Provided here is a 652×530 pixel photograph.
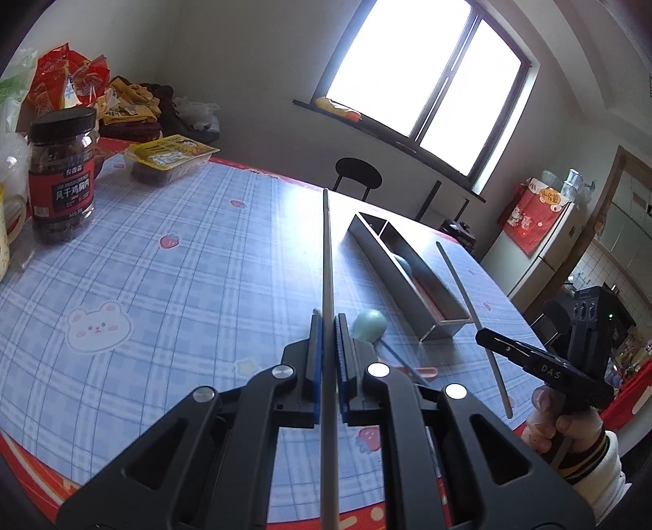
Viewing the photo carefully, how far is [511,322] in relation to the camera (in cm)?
47.9

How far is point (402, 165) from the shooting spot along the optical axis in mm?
1403

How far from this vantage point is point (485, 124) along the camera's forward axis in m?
1.429

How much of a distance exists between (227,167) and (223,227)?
0.264 meters

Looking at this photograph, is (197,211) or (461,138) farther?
(461,138)

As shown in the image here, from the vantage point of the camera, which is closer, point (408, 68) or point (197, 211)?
point (197, 211)

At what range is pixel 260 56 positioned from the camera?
88.3 cm

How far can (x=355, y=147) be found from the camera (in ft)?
4.205

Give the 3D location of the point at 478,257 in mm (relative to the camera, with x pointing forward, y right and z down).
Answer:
(1948, 1357, -37)

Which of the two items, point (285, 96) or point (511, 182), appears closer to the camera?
point (285, 96)

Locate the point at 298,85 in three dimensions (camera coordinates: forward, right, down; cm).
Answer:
(102.1, -13.7, -87.8)

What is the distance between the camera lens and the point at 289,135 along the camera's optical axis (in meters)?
1.166

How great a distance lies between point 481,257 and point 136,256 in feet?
7.603

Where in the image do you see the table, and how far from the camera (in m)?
(183,265), 0.239 m

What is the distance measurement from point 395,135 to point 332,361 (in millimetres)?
1536

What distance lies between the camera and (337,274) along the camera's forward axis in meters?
0.348

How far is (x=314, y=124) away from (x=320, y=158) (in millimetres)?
194

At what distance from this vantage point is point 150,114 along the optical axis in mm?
589
